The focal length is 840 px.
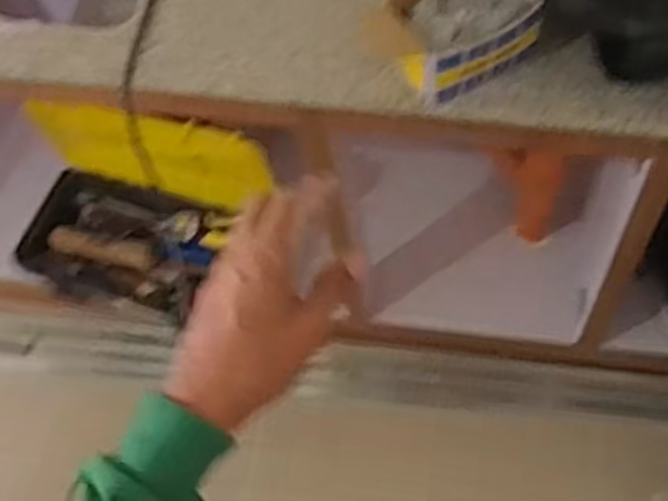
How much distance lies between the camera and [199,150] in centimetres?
133.3

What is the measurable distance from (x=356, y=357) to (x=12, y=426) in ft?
2.520

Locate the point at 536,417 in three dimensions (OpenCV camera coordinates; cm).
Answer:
(36.6, 29.4, 149.4)

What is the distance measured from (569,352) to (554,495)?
25.0cm

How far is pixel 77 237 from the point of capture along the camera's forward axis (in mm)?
1479

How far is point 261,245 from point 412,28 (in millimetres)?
329

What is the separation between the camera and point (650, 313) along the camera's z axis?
4.626ft

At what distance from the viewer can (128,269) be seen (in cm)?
149.2

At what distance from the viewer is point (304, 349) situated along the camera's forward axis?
20.20 inches

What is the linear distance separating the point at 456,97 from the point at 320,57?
0.147 m

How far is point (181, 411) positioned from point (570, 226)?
1.108m

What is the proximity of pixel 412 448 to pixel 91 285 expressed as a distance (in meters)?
0.632

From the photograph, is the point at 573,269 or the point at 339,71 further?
the point at 573,269

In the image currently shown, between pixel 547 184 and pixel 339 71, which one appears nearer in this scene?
pixel 339 71

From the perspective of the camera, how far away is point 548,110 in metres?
0.782

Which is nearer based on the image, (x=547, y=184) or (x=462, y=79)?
(x=462, y=79)

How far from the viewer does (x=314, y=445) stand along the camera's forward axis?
1506 mm

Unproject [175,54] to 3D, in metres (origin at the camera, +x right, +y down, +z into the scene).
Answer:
(-0.159, -0.202, 0.856)

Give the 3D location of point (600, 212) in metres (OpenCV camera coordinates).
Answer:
(0.468, -0.067, 1.424)

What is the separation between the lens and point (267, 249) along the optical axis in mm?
521

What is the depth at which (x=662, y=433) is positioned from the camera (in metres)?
1.455
